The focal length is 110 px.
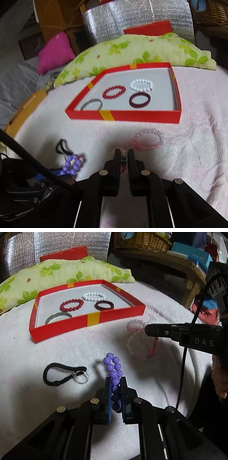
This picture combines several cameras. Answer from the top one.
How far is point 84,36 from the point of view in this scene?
0.917 meters

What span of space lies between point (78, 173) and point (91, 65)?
47.5 centimetres

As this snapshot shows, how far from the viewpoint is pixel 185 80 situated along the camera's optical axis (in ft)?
0.881

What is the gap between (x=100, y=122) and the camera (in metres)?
0.232

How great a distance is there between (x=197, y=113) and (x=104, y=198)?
0.229 m

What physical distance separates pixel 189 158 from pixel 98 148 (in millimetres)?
149

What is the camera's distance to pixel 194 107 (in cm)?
18.6

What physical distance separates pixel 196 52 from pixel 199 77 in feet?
0.451

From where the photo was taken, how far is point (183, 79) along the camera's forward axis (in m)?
0.275

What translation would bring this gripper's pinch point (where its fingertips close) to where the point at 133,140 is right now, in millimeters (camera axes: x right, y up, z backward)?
(20, 4, -47)

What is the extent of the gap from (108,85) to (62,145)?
236 millimetres

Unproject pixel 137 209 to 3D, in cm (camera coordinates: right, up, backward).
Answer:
(2.7, -11.9, -9.4)

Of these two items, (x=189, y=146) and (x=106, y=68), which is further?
(x=106, y=68)

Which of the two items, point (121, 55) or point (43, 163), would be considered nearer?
point (43, 163)

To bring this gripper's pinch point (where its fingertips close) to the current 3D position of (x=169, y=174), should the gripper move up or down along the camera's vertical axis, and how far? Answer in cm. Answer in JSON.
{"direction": "down", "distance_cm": 3.1}

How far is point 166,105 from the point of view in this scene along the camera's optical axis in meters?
0.205

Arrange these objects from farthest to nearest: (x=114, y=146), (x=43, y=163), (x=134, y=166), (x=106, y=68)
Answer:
(x=106, y=68), (x=43, y=163), (x=114, y=146), (x=134, y=166)

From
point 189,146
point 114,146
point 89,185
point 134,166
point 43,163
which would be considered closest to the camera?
point 89,185

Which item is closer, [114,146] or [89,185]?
[89,185]

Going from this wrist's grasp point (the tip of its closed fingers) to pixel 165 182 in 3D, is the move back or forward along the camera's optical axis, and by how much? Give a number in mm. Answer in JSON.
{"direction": "back", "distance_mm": 61}

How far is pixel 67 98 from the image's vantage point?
406 mm

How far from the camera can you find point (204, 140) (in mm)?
125

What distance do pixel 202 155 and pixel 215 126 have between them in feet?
0.232

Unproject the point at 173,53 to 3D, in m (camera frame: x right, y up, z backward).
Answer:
(0.230, 0.248, -0.334)

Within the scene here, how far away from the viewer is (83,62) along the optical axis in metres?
0.510

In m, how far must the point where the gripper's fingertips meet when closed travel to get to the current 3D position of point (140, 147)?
0.045

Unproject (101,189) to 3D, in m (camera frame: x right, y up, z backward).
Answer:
(-0.010, -0.051, -0.061)
